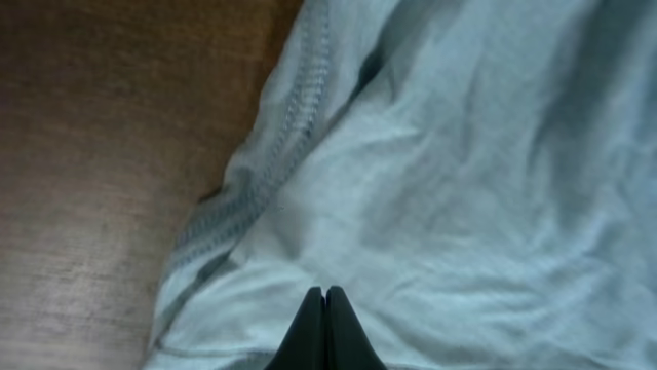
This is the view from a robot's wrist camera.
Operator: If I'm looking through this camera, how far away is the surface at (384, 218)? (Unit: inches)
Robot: approximately 4.4 inches
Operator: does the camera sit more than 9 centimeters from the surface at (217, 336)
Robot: yes
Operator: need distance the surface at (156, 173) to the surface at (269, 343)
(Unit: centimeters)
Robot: approximately 7.1 centimeters
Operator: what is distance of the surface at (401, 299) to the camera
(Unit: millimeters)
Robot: approximately 123 millimeters
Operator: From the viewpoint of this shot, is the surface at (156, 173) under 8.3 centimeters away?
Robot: no
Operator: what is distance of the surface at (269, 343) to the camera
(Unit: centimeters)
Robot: approximately 11.9 centimeters
